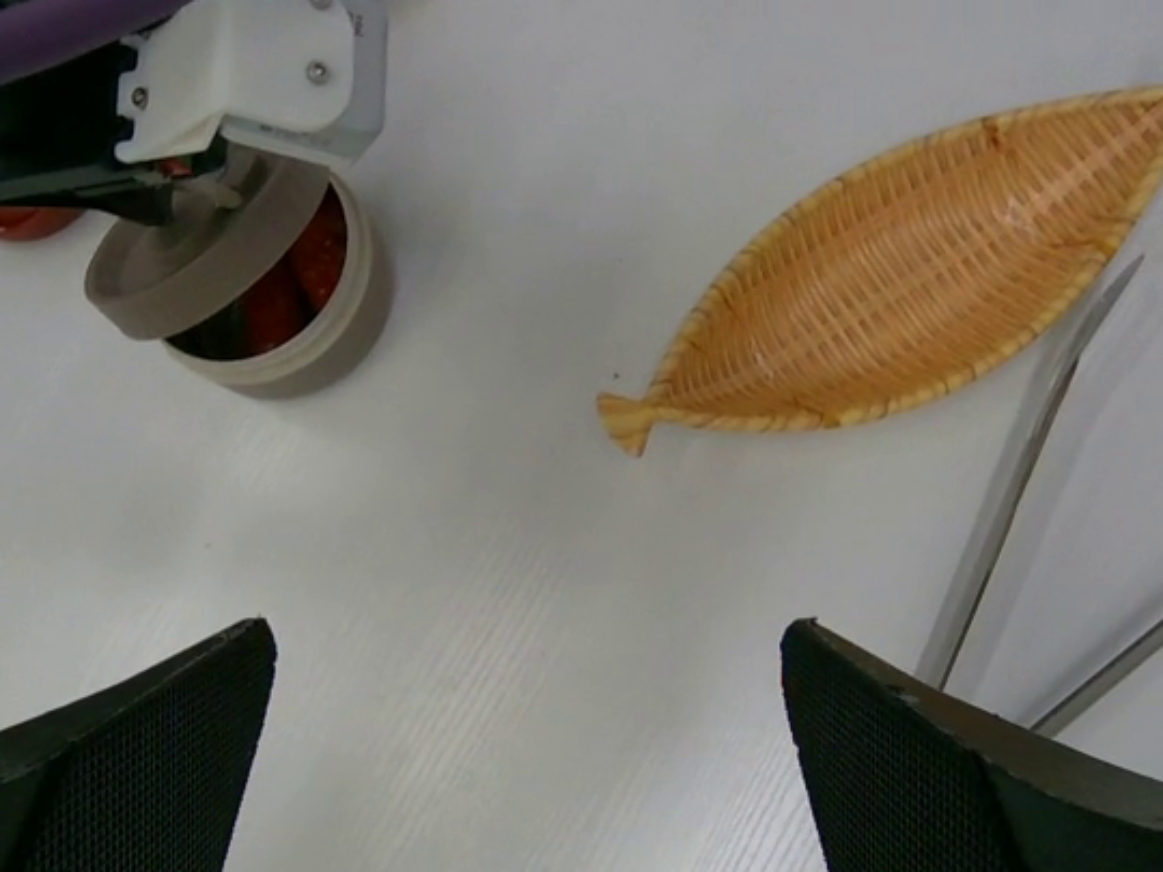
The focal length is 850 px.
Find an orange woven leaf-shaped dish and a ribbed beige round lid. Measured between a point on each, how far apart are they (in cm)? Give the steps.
Orange woven leaf-shaped dish: at (927, 263), depth ≈ 37.6 cm
Ribbed beige round lid: at (158, 280), depth ≈ 32.4 cm
Difference in the image plane ≈ 32.2 cm
Depth difference = 37.6 - 32.4 = 5.2 cm
Straight-line distance = √(difference in the image plane² + depth difference²) = √(32.2² + 5.2²) = 32.6 cm
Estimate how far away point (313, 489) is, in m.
0.419
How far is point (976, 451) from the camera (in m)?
0.370
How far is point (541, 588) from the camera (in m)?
0.393
